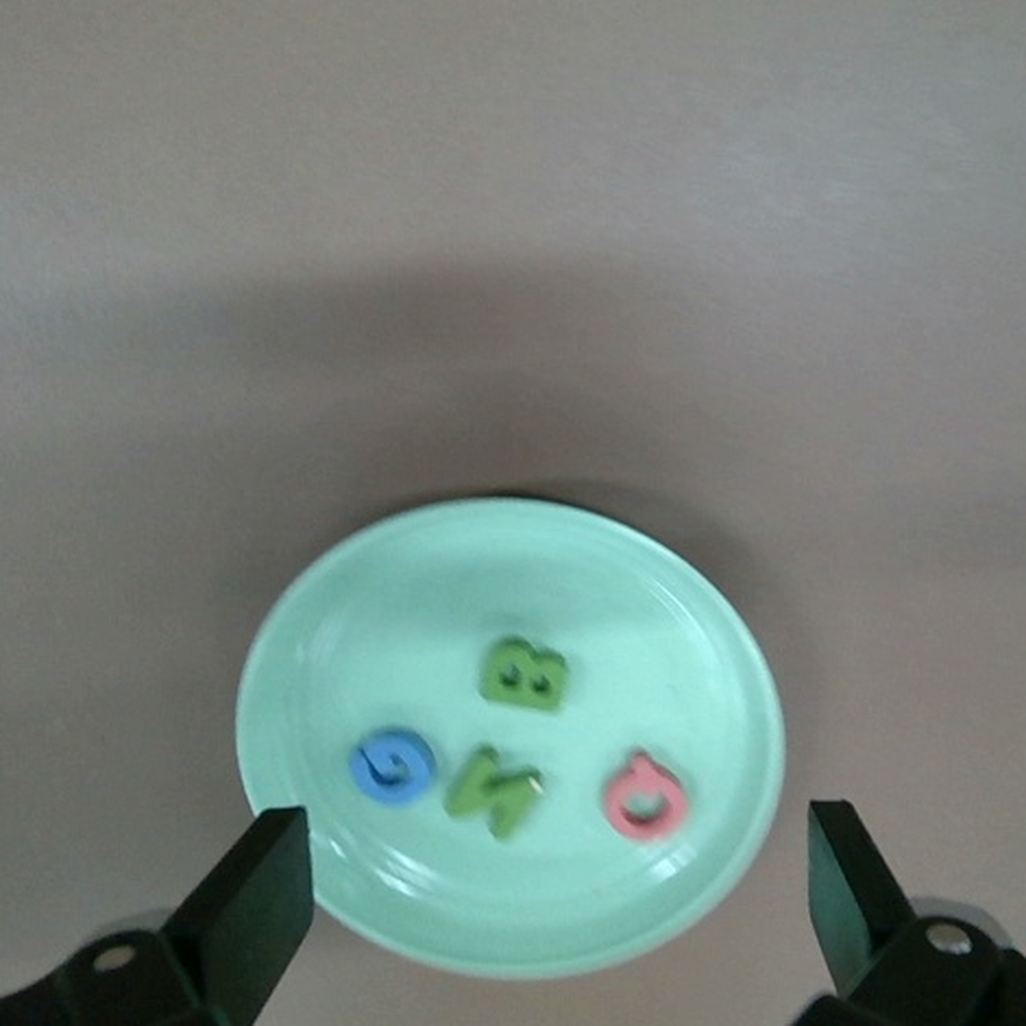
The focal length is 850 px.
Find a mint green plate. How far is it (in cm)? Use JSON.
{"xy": [375, 643], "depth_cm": 31.7}
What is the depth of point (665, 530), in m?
0.31
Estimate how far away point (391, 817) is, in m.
0.34
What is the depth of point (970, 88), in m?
0.27
